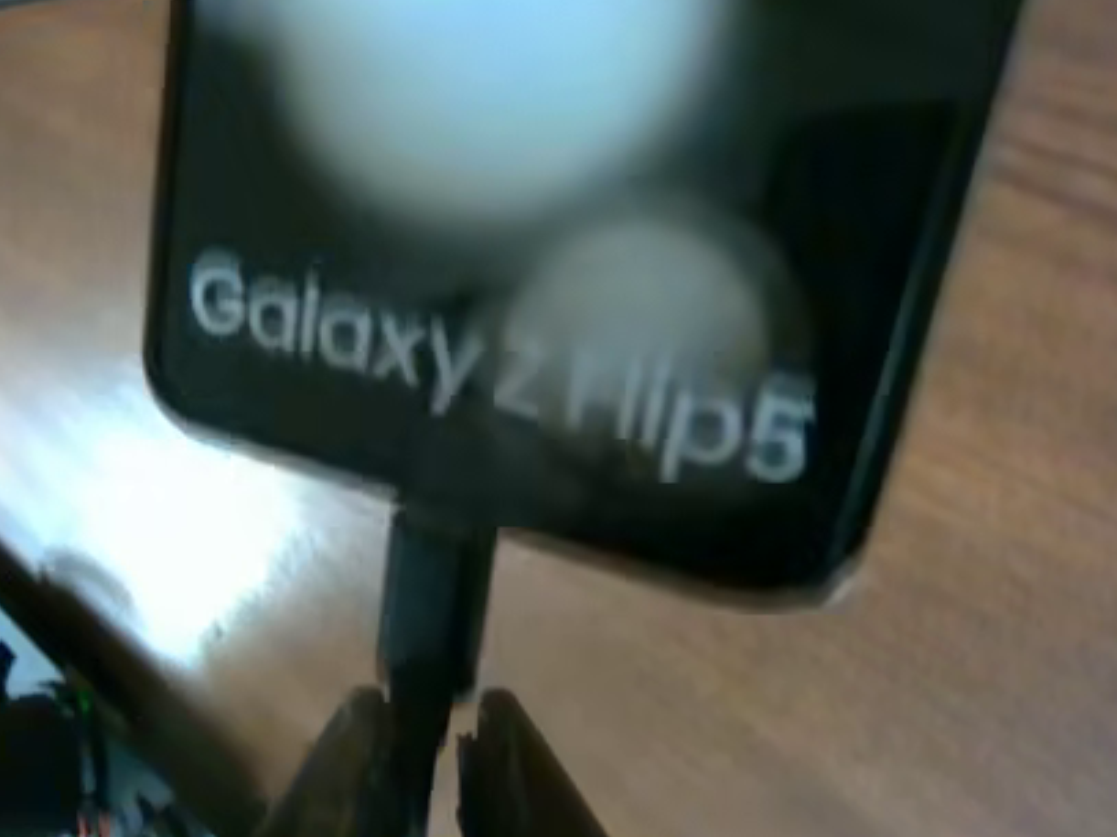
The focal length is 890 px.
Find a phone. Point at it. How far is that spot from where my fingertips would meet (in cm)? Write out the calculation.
Where the fingertips would meet: at (440, 730), depth ≈ 9.5 cm
Phone: at (531, 215), depth ≈ 7.2 cm
Ahead = object depth - fingertip depth = 7.2 - 9.5 = -2.3 cm
Right of the fingertips ≈ 0.7 cm
Down from the fingertips ≈ -5.0 cm
Distance = √(ahead² + right² + down²) = √((-2.3)² + 0.7² + (-5.0)²) = 5.5 cm
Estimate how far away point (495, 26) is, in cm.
7.2
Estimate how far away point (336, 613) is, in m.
0.358
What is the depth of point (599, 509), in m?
0.073
